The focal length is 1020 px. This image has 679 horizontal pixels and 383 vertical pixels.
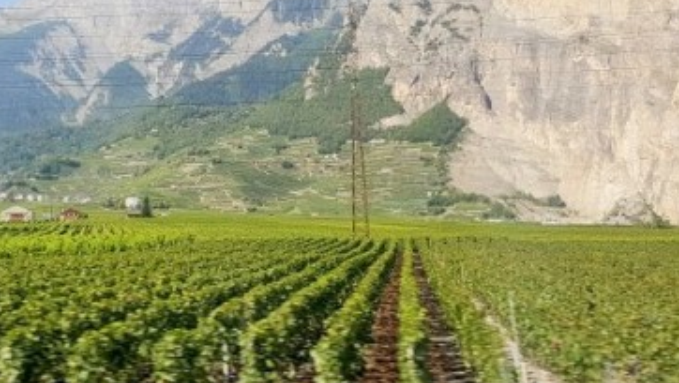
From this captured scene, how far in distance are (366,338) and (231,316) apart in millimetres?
5174

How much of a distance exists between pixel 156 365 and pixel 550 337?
1503cm

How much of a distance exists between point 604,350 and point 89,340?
46.4ft

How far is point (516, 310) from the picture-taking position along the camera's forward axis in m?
46.1

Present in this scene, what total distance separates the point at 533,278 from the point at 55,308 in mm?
39929

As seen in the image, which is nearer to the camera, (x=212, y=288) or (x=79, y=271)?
(x=212, y=288)

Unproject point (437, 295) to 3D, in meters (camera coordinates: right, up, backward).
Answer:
(5.51, -5.91, -58.93)

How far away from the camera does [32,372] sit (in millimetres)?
24931

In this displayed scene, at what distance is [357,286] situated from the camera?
5895 cm

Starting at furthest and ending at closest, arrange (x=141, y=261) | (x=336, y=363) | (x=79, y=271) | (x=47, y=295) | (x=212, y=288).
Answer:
(x=141, y=261) > (x=79, y=271) > (x=212, y=288) > (x=47, y=295) > (x=336, y=363)

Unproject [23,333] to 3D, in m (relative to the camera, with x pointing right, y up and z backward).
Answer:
(-7.94, -3.56, -25.19)

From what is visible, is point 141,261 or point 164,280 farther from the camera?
point 141,261

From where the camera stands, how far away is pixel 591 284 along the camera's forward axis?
5945cm

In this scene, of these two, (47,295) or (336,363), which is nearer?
(336,363)

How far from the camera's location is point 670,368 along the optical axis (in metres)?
28.1

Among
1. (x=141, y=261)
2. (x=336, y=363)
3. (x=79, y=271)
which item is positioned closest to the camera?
(x=336, y=363)

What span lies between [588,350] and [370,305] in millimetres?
18053

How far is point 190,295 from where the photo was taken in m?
40.1

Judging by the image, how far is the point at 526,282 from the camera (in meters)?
62.7

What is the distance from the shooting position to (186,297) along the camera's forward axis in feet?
128

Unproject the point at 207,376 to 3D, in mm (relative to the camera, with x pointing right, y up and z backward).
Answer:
(-3309, -4591, -25326)

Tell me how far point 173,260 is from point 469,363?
39.1 m

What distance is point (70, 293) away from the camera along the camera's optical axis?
37974 millimetres
